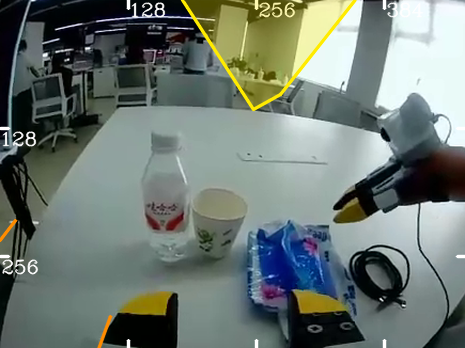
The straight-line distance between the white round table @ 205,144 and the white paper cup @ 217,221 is 43 centimetres.
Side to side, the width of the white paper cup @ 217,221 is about 6 centimetres.
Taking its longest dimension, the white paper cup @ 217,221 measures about 10 centimetres.
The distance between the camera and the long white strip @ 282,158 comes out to 65 centimetres.
